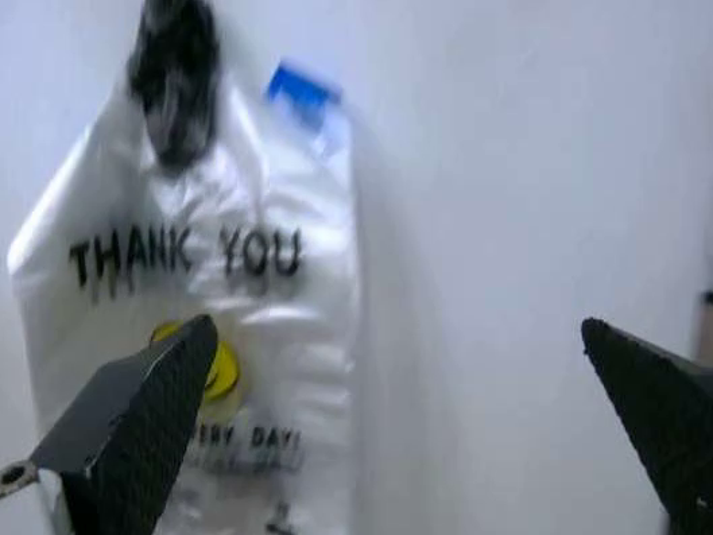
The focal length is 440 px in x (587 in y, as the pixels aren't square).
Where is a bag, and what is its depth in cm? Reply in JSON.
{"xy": [201, 198], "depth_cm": 40.9}
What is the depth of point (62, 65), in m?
0.421
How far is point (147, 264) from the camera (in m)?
0.428
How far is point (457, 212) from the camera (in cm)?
42.0
